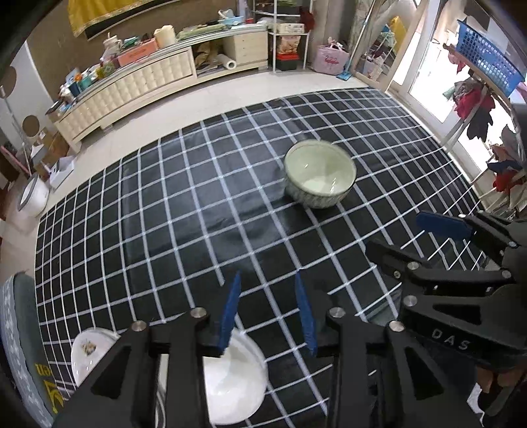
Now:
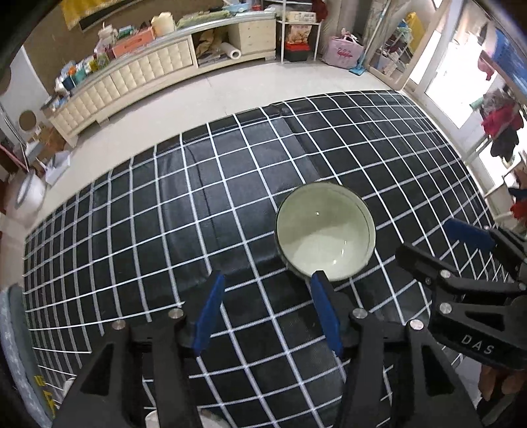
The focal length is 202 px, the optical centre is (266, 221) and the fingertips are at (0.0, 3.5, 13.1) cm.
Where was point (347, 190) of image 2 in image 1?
[335, 147]
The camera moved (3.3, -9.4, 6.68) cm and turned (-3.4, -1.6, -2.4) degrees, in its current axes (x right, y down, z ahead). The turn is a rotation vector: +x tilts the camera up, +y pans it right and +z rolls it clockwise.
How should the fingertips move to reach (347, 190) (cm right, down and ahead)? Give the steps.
In image 1: (335, 147)
Lens distortion: too large to triangulate
Depth by eye ≈ 20.5 cm
Right of the camera ≈ 8.8 cm
Down from the camera ≈ -3.3 cm
From the fingertips = (right, down, depth) - fingertips = (8.8, -3.3, 20.5) - (0.0, 3.5, 13.1) = (8.8, -6.8, 7.4) cm
Is that point where the fingertips would close? no
